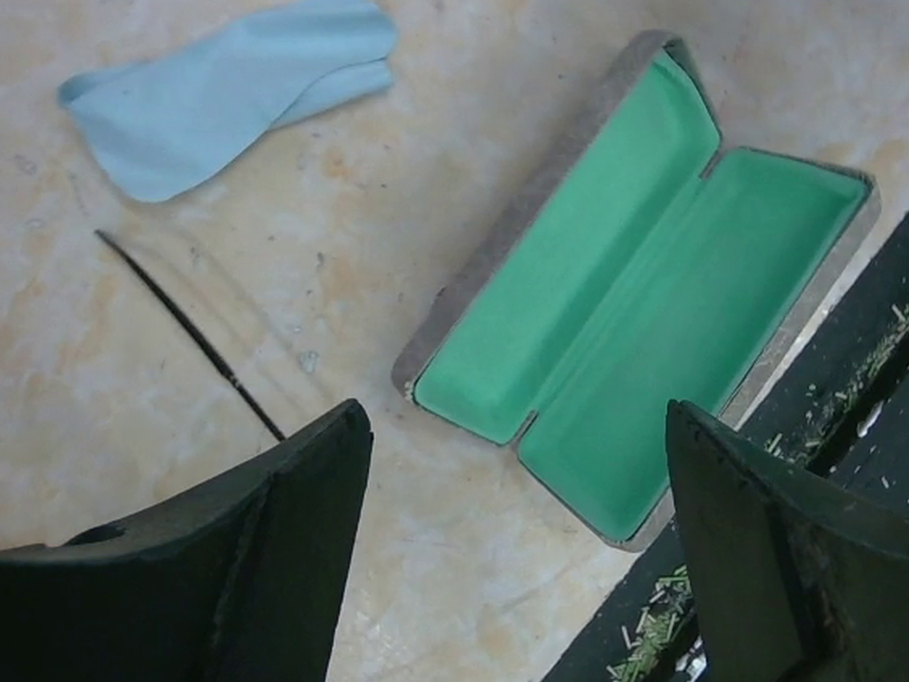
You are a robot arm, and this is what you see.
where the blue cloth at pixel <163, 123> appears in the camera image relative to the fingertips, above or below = above
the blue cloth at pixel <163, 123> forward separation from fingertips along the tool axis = 145 mm
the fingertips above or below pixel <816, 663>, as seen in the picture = above
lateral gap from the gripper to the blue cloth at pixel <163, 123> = left 144 mm
